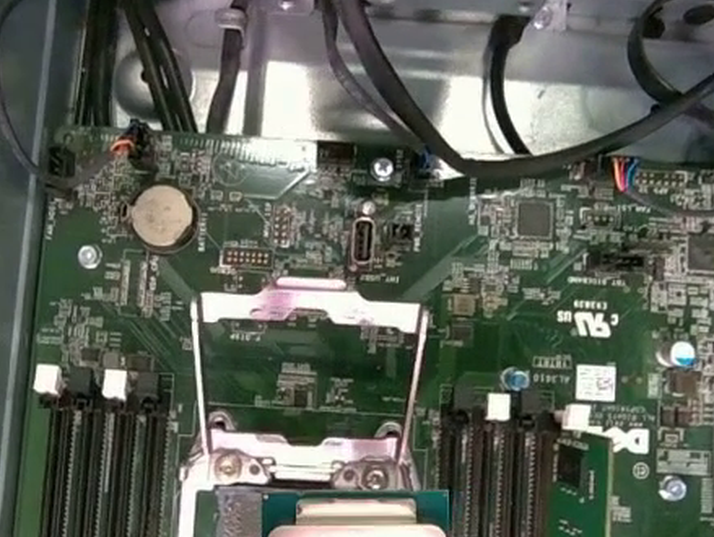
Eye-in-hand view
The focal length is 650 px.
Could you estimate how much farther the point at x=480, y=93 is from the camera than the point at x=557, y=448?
4.1 cm
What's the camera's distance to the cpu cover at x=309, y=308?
20.9 cm
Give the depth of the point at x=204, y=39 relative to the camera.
24.0 cm
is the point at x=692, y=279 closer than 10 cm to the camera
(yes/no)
no
